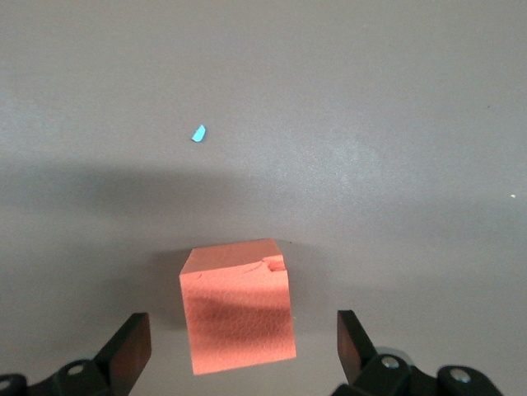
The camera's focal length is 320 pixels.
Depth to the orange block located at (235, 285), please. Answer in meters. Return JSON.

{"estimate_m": 0.181}

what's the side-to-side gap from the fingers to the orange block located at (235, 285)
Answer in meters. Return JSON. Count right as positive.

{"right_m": -0.006}

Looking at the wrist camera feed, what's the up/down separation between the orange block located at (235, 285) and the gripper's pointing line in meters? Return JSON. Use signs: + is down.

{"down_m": -0.009}

